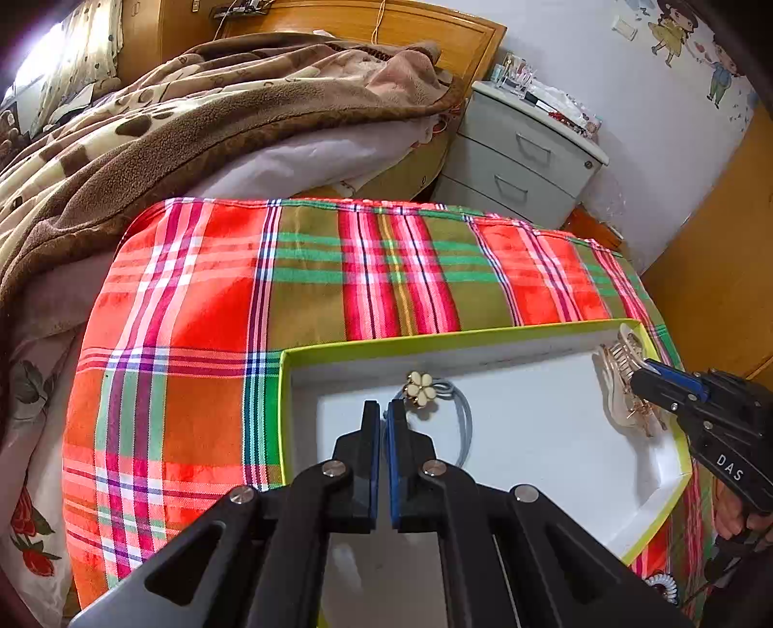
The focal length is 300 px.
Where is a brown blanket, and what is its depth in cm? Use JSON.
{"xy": [232, 96], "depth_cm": 25.7}
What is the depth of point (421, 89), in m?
0.497
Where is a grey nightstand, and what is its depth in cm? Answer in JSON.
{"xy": [513, 160], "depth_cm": 63.8}
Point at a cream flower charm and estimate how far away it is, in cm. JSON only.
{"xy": [420, 391], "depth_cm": 13.1}
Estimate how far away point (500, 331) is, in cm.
14.1
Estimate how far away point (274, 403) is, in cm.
12.8
